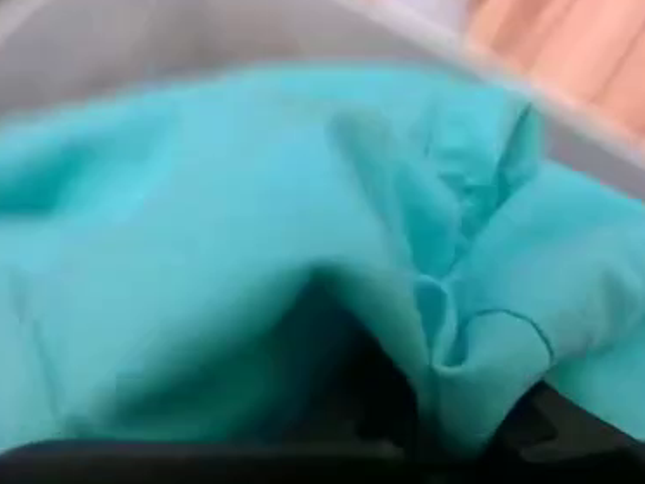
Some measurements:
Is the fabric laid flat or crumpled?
crumpled
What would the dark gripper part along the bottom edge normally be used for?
grasping objects
How much distance separates the camera from the teal cloth near <455, 375>? Measure in centimeters. Reply in plain English.
The estimated depth of the teal cloth near <455, 375> from the camera is 7.4 centimetres.
which is deeper the spot at pixel <12, 111> or the spot at pixel <585, 64>
Reply in plain English.
As for the spot at pixel <12, 111> and the spot at pixel <585, 64>, the farther away is the spot at pixel <585, 64>.
Which one is more in the foreground, the spot at pixel <280, 49> or the spot at pixel <407, 339>? Reply in plain English.
Looking at the spot at pixel <280, 49> and the spot at pixel <407, 339>, what sits nearer the lens is the spot at pixel <407, 339>.
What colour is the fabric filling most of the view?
teal
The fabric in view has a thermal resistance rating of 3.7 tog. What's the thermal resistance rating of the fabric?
The fabric is rated at 3.7 tog.
